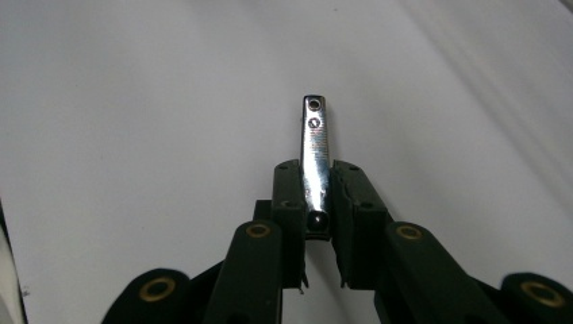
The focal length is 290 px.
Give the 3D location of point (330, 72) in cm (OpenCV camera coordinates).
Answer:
(2.0, -4.1, 13.6)

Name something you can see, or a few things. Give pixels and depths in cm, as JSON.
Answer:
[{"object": "white table", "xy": [137, 101], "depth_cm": 13.8}]

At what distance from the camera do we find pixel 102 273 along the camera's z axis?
0.383 feet

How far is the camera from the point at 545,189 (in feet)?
0.376

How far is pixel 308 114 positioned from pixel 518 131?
92 millimetres

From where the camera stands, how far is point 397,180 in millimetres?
119

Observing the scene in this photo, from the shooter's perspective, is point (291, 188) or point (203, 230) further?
point (203, 230)

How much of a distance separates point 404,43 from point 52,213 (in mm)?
175

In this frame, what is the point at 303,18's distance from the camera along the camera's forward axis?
14.5cm

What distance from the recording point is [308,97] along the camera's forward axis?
104mm

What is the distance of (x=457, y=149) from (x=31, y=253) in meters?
0.182

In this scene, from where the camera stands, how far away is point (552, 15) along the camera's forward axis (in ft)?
0.447

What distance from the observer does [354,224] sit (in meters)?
0.070

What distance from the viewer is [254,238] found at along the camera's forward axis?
0.215 feet

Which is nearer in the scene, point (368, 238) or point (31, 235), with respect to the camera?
point (368, 238)

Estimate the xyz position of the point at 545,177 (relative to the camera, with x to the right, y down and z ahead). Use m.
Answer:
(0.103, 0.006, 0.116)

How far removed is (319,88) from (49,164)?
12.7 cm

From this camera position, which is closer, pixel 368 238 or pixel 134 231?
pixel 368 238
